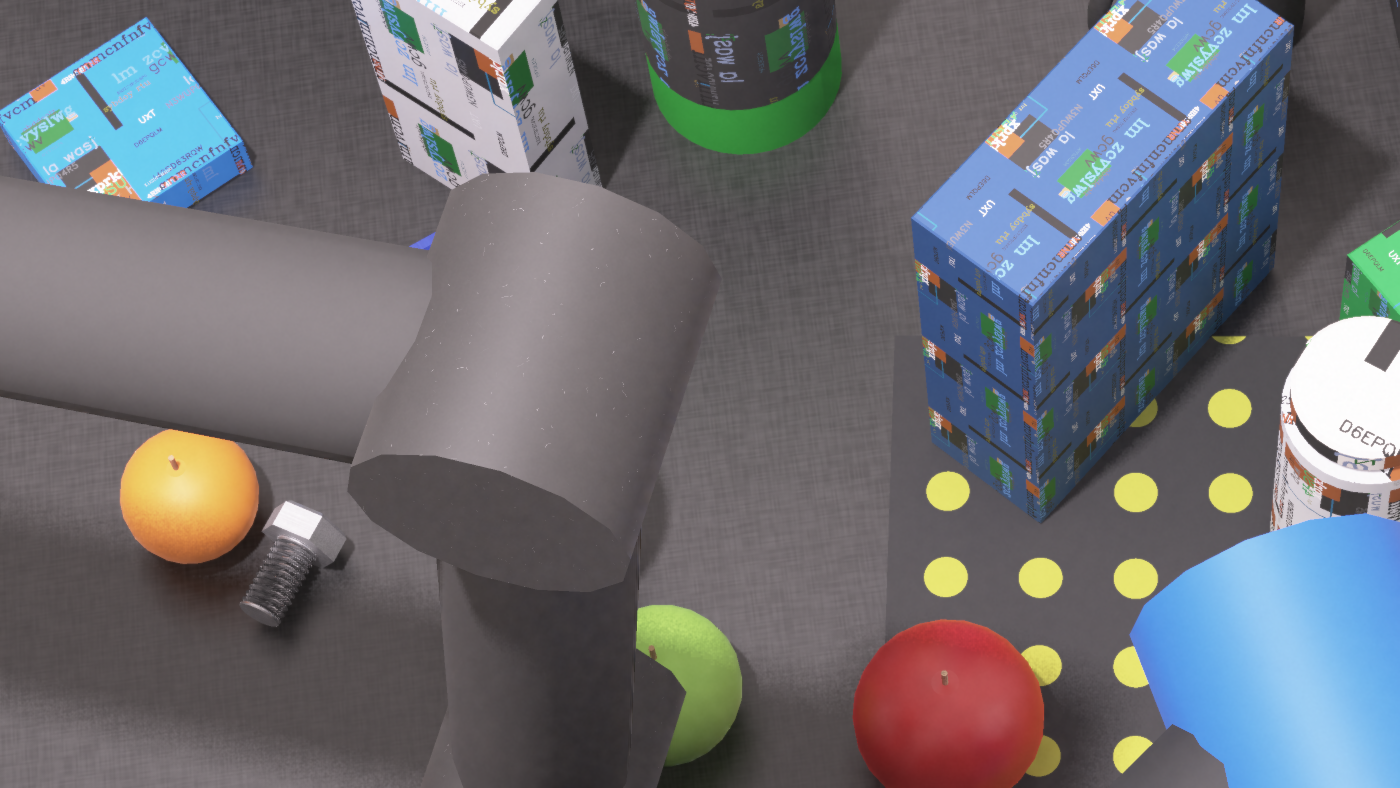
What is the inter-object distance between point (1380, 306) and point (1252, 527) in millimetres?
120

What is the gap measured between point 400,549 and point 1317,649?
65.1 cm

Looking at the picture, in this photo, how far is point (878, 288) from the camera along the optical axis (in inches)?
68.16

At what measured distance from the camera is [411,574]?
169.1cm

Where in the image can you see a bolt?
(290,559)

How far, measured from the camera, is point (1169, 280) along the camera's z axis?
5.271 ft

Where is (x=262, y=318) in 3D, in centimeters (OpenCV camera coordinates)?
(-12.5, -2.2, 111.3)

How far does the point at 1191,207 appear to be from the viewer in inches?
61.84

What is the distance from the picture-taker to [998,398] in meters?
1.59

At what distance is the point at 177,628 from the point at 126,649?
0.078ft

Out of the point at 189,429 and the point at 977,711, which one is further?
the point at 977,711

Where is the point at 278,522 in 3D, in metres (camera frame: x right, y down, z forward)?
(-0.182, 0.055, 1.673)

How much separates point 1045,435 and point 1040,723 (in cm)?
11.8

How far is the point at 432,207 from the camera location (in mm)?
1771

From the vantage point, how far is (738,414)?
171.0 centimetres

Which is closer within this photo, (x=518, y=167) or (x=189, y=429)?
(x=189, y=429)

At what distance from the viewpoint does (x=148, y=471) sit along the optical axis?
166.5cm

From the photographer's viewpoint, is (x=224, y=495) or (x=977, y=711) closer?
(x=977, y=711)
